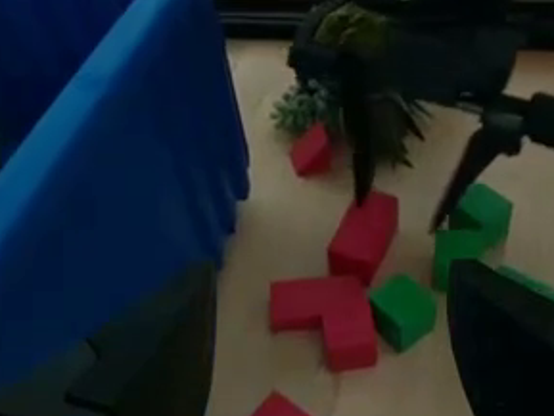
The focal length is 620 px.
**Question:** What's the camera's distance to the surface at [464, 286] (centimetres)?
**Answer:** 10.0 cm

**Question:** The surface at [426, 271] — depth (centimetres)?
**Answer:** 42.2 cm

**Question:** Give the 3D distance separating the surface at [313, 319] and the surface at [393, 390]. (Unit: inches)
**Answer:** 2.5 in

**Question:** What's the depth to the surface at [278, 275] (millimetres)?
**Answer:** 437 mm

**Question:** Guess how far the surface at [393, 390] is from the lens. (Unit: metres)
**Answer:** 0.367 m

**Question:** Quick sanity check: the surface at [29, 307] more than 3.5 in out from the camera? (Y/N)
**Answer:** Y

